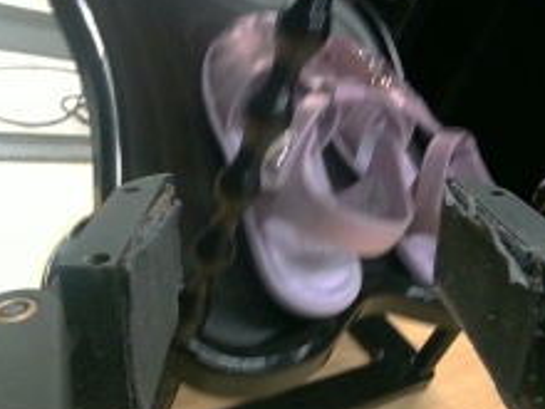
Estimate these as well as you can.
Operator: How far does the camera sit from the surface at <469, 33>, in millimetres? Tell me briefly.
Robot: From the viewpoint of this photo, the surface at <469, 33> is 1503 millimetres away.
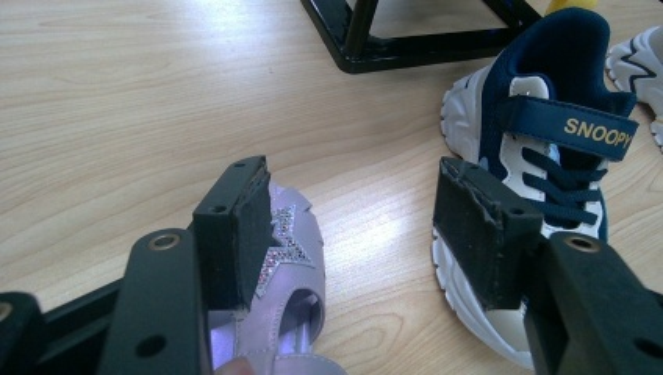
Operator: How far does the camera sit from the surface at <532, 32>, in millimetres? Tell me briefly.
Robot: From the viewpoint of this photo, the surface at <532, 32> is 209 millimetres away.
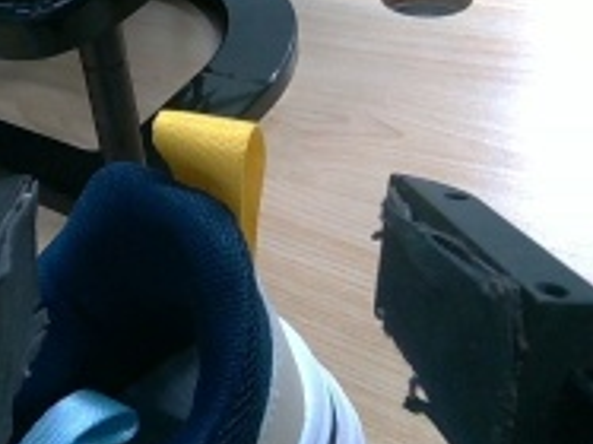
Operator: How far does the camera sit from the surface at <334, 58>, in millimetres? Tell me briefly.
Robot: From the viewpoint of this photo, the surface at <334, 58> is 367 millimetres away.
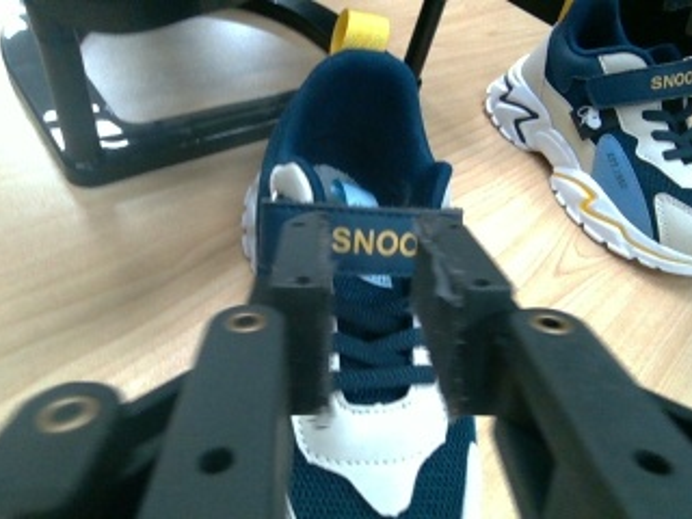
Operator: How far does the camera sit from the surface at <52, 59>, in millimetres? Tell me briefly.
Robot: From the viewpoint of this photo, the surface at <52, 59> is 200 millimetres away.
